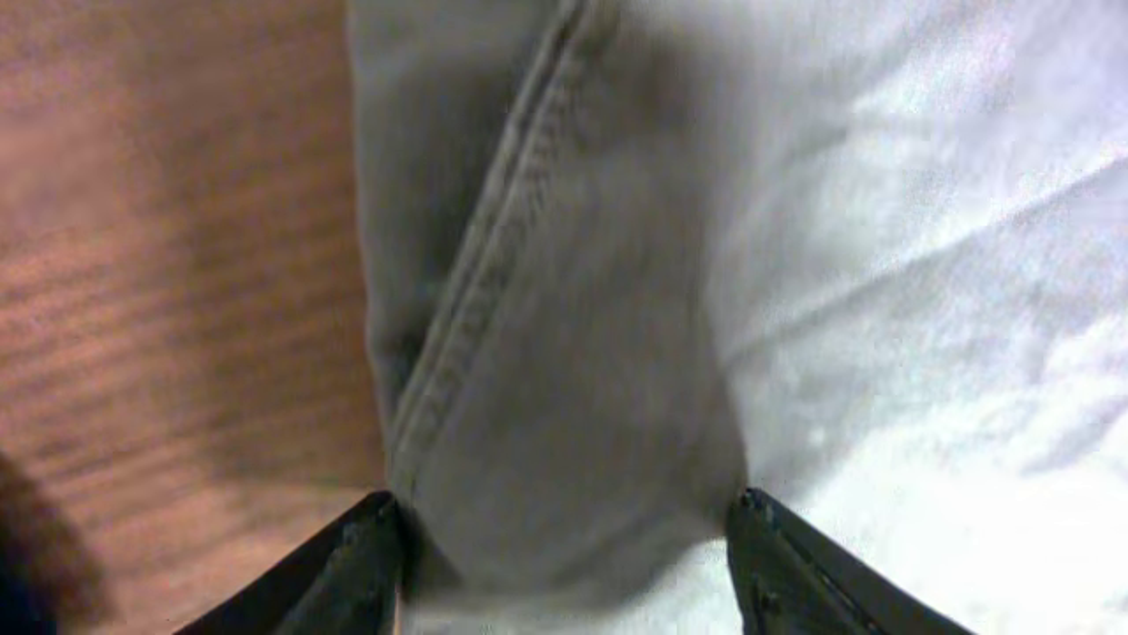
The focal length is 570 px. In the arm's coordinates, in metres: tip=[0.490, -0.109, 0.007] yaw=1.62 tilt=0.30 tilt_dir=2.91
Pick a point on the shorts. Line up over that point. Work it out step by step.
Shorts: pixel (582, 353)
Spot straight below the gripper: (557, 490)
Offset right in the picture ≈ 0.004 m
Offset up in the picture ≈ 0.026 m
Picture right, in the arm's axes = (cos(yaw), sin(yaw)) = (cos(1.62), sin(1.62)) = (-0.049, 0.999)
Picture up, in the arm's axes = (-sin(yaw), cos(yaw)) = (-0.999, -0.049)
Move = offset right × picture right + offset up × picture up = 0.004 × (-0.049, 0.999) + 0.026 × (-0.999, -0.049) = (-0.026, 0.003) m
New position = tip + move = (0.490, -0.109) + (-0.026, 0.003) = (0.464, -0.106) m
Distance to move = √((-0.026)² + 0.003²) = 0.026 m
Lined up already (within 0.02 m)? 0.026 ≥ 0.02, so no
